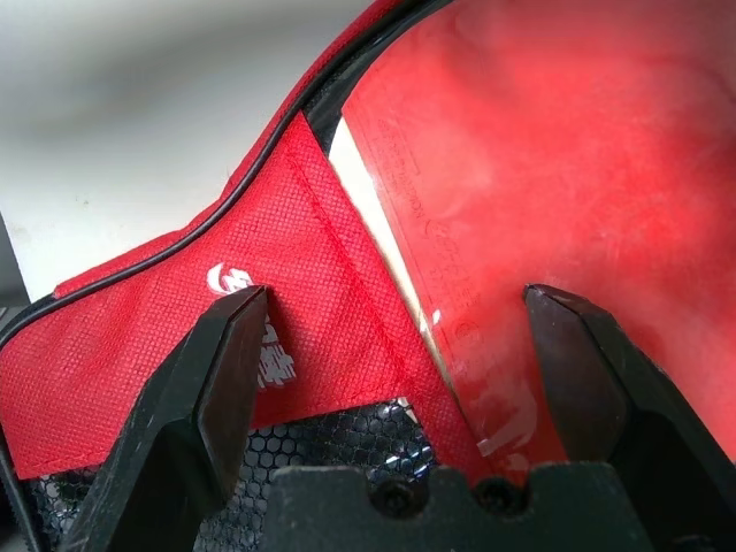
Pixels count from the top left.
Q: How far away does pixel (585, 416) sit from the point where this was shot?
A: Maybe 9.0 cm.
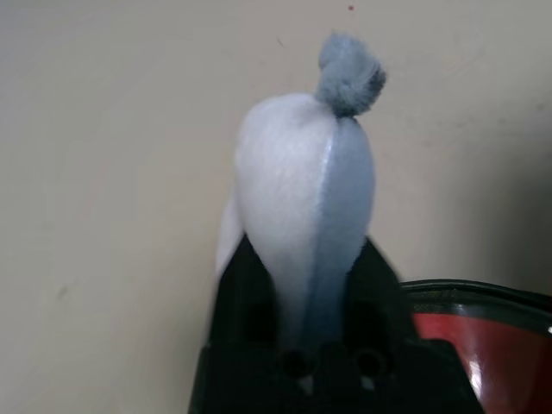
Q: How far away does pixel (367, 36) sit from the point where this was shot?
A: Maybe 26.3 cm.
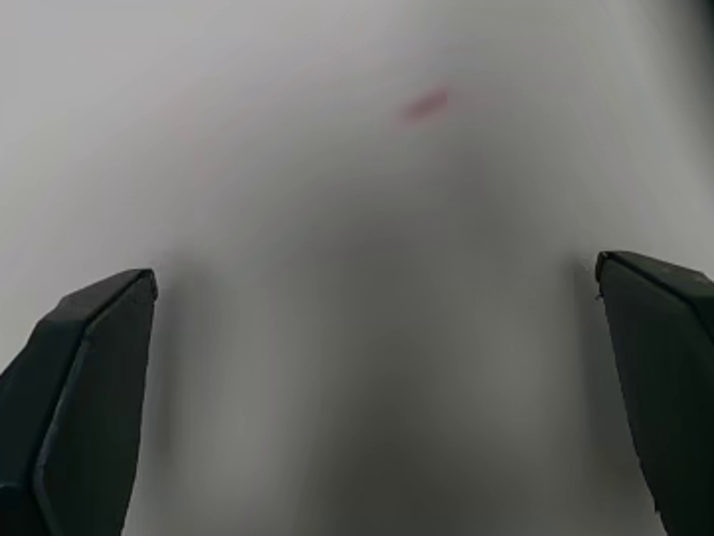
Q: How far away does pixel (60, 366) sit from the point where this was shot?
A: Maybe 9.1 cm.
